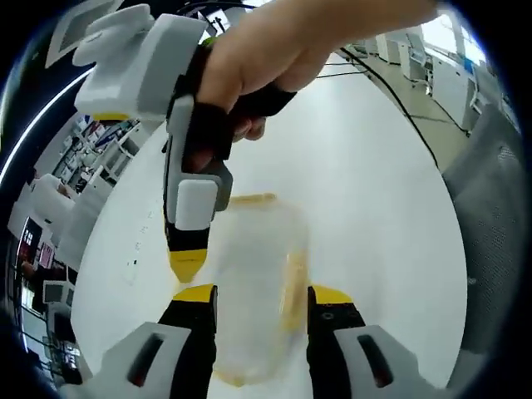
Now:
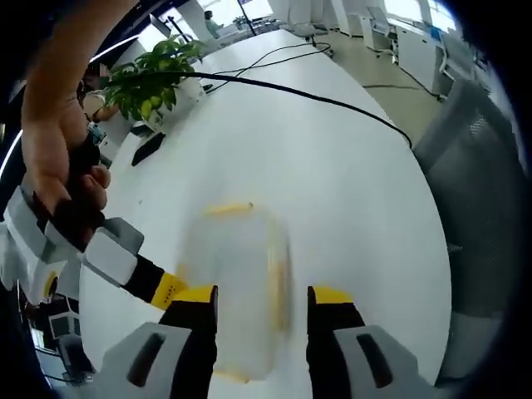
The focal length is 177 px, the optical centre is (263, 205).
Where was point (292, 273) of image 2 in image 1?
[308, 271]
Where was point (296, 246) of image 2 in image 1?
[317, 244]
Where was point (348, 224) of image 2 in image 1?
[373, 229]
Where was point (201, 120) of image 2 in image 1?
hidden
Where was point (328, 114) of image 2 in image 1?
[362, 126]
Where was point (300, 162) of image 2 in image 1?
[331, 165]
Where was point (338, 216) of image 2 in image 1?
[364, 220]
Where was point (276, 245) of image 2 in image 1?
[296, 241]
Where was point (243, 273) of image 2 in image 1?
[256, 265]
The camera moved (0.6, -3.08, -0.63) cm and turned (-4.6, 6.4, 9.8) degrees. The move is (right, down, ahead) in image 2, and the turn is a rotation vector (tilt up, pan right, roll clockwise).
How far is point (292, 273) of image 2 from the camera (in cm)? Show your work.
Match in image 1: (308, 271)
Lens distortion: small
With the camera's turn undone = (308, 271) rotated by (4.6, -6.4, -9.8) degrees = (296, 247)
Shift in y = 247 - 273 = -26 px
Pixels from centre = 247 - 205 = 42 px
Depth = (focal length * move down - pixels from centre * move ahead) / shift = (177 * (-3.08) - 42 * (-0.63)) / (-26) = (-545.16 - (-26.46)) / (-26) = -518.7 / (-26) = 20.0 cm
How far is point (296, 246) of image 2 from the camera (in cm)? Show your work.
Match in image 1: (317, 244)
Lens distortion: small
With the camera's turn undone = (317, 244) rotated by (4.6, -6.4, -9.8) degrees = (300, 221)
Shift in y = 221 - 246 = -25 px
Pixels from centre = 221 - 205 = 16 px
Depth = (focal length * move down - pixels from centre * move ahead) / shift = (177 * (-3.08) - 16 * (-0.63)) / (-25) = (-545.16 - (-10.08)) / (-25) = -535.08 / (-25) = 21.4 cm
